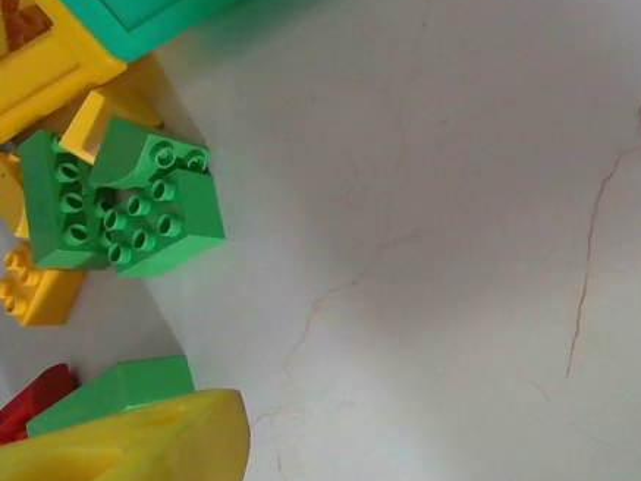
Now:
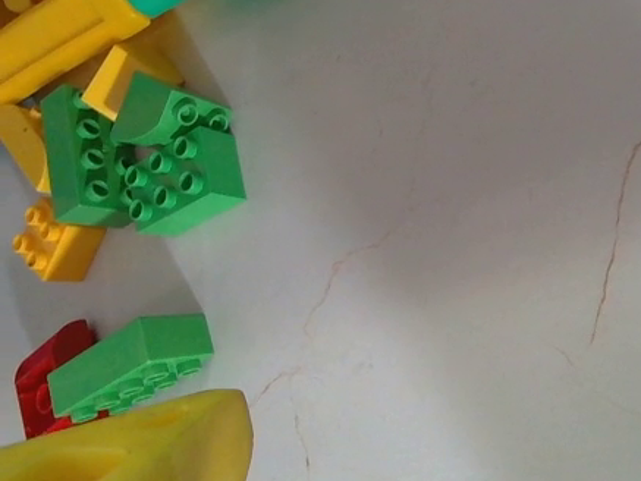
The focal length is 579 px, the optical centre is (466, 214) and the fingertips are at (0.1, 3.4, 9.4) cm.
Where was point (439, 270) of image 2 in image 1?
[416, 307]
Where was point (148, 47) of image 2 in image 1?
[126, 91]
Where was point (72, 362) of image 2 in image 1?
[53, 409]
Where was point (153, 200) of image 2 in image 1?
[132, 243]
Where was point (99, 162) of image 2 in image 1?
[77, 205]
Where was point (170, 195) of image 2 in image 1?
[149, 238]
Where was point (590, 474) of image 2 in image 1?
out of view
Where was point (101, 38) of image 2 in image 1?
[79, 84]
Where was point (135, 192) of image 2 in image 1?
[114, 235]
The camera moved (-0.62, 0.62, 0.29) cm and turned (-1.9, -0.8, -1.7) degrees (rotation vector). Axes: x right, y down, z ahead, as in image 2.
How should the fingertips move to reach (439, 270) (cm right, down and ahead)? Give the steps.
In image 1: (416, 307)
Lens distortion: small
Corrected for the turn = (416, 307) rotated by (1.9, 0.8, 1.7) degrees = (422, 286)
Shift in x = 422 − 439 = -17 px
Pixels from centre = 422 − 466 = -44 px
Depth = (focal length × move right − pixels from centre × move ahead) / shift = (579 × (-0.62) − (-44) × 0.29) / (-17) = (-358.98 − (-12.76)) / (-17) = -346.22 / (-17) = 20.4 cm
Right of the camera = (x − centre x) × depth / focal length = (439 − 466) × 20.4 / 579 = -1.0 cm
Down from the camera = (y − centre y) × depth / focal length = (270 − 214) × 20.4 / 579 = 2.0 cm
From the fingertips = (right, down, depth) − fingertips = (-1.0, 2.0, 20.4) − (0.1, 3.4, 9.4) = (-1.1, -1.4, 11.0) cm
Between the fingers? no
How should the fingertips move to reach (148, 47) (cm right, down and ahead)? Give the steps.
In image 1: (126, 91)
Lens distortion: small
Corrected for the turn = (126, 91) rotated by (1.9, 0.8, 1.7) degrees = (138, 62)
Shift in y = 62 − 47 = 15 px
Pixels from centre = 62 − 214 = -152 px
Depth = (focal length × move down − pixels from centre × move ahead) / shift = (579 × 0.62 − (-152) × 0.29) / 15 = (358.98 − (-44.08)) / 15 = 403.06 / 15 = 26.9 cm
Right of the camera = (x − centre x) × depth / focal length = (148 − 466) × 26.9 / 579 = -14.8 cm
Down from the camera = (y − centre y) × depth / focal length = (47 − 214) × 26.9 / 579 = -7.8 cm
From the fingertips = (right, down, depth) − fingertips = (-14.8, -7.8, 26.9) − (0.1, 3.4, 9.4) = (-14.9, -11.2, 17.5) cm
Between the fingers? no
